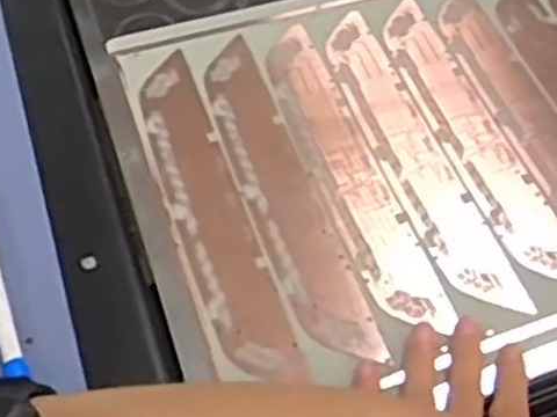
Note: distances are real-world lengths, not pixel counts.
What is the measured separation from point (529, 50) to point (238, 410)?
0.355 meters

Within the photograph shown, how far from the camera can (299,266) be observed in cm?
50.3

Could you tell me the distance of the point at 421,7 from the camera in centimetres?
62.1

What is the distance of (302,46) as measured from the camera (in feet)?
1.976

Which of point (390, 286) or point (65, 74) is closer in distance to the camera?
point (390, 286)

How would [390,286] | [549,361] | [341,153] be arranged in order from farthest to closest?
1. [341,153]
2. [390,286]
3. [549,361]

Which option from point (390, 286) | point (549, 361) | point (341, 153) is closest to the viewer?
point (549, 361)

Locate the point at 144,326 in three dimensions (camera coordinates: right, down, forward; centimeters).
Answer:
(-6.8, 6.1, 48.7)

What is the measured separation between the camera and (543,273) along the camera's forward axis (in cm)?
48.9

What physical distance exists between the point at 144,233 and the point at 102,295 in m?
0.043

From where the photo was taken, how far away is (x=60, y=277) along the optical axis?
50.8 centimetres

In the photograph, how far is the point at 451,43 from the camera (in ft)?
1.978

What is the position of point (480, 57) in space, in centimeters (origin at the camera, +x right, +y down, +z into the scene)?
(13.6, -10.2, 59.4)

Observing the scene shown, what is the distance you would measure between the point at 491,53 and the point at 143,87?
0.230 m

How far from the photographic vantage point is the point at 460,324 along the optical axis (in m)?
0.465

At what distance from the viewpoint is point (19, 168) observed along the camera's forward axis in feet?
1.813

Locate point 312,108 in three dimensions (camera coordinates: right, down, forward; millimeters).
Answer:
(22, -63, 570)

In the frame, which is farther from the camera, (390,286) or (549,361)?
(390,286)

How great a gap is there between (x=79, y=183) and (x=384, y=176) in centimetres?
17.8

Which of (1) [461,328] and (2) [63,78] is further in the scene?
(2) [63,78]

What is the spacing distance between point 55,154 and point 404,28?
0.791 feet

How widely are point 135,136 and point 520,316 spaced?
0.839ft

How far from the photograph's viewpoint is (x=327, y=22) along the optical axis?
618 mm
